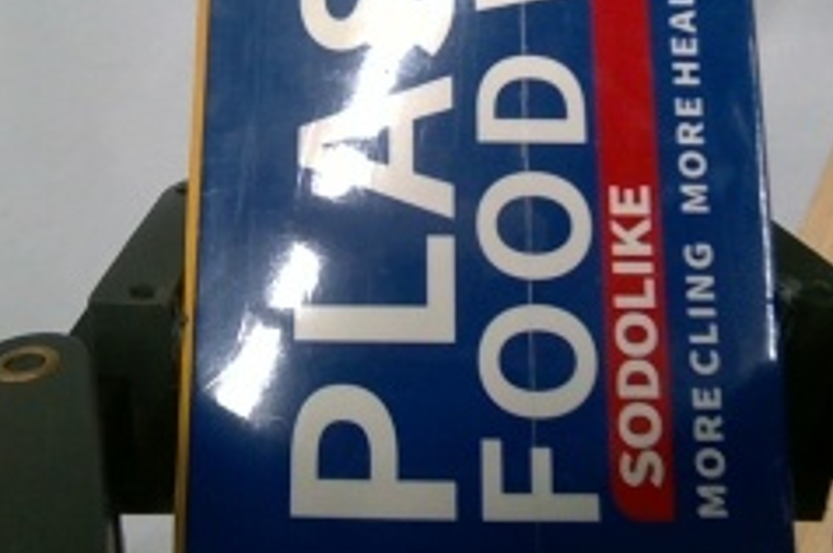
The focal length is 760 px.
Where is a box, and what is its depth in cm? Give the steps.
Position in the image: (484, 418)
Edges: (191, 213), (765, 210)
Size in pixels = sqrt((765 - 191)^2 + (213 - 210)^2) = 574 px
True size ≈ 5.8 cm
Depth = focal length * true size / size in pixels = 760 * 5.8 / 574 = 7.7 cm
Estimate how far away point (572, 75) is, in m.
0.079
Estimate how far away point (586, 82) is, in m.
0.079
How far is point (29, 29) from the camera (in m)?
0.242
